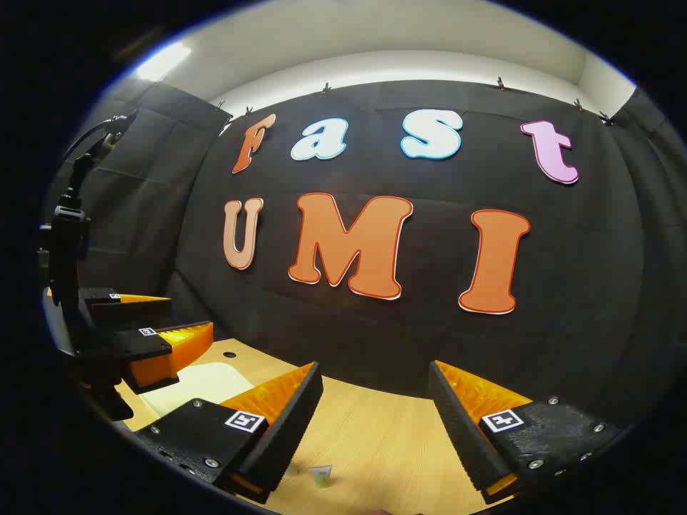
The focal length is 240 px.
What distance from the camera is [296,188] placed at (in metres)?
0.725

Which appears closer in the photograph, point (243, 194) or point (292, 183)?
point (292, 183)

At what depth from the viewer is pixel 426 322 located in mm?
547

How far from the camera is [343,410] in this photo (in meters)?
0.510

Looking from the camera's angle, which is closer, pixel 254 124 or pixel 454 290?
pixel 454 290

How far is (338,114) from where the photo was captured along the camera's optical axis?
26.78 inches

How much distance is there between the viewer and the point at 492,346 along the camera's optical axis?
46.8 cm

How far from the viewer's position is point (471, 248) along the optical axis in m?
0.499

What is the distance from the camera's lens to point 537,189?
0.415 m

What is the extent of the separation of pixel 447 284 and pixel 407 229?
0.190 m

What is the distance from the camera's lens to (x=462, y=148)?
505mm

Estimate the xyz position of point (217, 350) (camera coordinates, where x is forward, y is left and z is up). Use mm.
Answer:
(744, 521, -406)

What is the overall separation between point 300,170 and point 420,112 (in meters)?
0.453

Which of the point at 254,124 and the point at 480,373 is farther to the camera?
the point at 254,124

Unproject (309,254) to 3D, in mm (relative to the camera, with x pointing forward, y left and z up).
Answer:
(690, 104, 9)

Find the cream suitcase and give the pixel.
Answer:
(200, 383)

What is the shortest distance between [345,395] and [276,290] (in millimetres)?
452

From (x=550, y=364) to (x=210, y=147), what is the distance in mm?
1911

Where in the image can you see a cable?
(79, 177)
